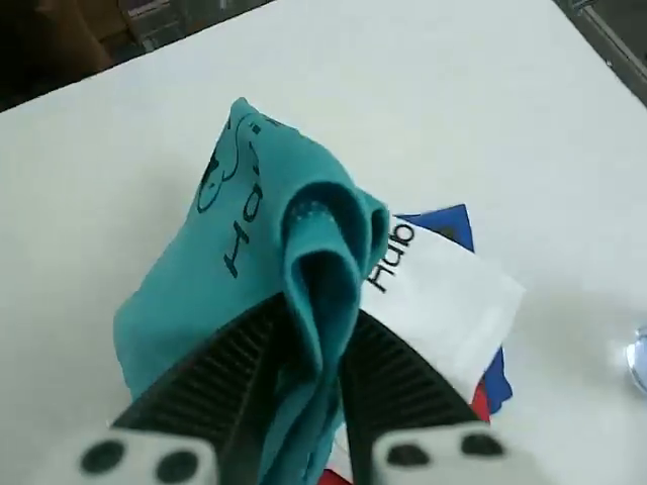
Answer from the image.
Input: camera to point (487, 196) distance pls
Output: approx. 0.341 metres
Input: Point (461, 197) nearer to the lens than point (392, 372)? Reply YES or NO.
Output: NO
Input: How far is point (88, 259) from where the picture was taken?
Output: approx. 0.331 metres
